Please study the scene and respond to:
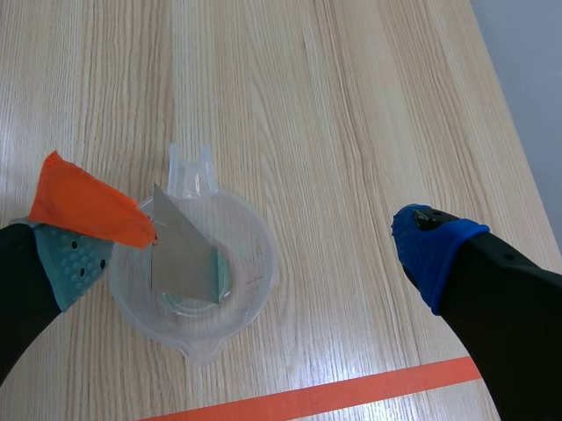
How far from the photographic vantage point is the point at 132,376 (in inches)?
9.70

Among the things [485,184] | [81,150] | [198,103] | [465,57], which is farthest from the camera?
[465,57]

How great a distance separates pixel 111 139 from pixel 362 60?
0.28 metres

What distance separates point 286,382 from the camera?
271 millimetres

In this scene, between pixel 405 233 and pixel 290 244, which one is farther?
pixel 290 244

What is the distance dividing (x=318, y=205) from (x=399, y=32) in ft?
0.87

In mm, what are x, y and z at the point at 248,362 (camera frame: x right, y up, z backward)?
(-29, -121, -269)

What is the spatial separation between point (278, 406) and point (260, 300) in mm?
82

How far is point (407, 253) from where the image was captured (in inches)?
4.13

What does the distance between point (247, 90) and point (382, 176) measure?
0.16 meters

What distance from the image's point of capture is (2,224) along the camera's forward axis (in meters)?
0.26

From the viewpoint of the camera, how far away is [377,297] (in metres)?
0.31

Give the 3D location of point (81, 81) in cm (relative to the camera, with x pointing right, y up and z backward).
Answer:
(-18.5, 11.5, -30.6)

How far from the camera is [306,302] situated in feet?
0.96

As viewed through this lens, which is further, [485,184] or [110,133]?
[485,184]

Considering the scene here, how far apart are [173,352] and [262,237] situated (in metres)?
0.11

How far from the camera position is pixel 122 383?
243mm

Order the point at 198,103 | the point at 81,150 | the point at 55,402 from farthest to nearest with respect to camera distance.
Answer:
the point at 198,103 → the point at 81,150 → the point at 55,402

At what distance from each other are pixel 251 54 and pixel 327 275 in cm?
24.0

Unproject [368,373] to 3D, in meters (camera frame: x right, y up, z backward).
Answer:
(0.069, -0.139, -0.288)

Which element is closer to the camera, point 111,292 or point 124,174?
point 111,292

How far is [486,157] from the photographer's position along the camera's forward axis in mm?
396

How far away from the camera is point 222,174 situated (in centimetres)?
31.1
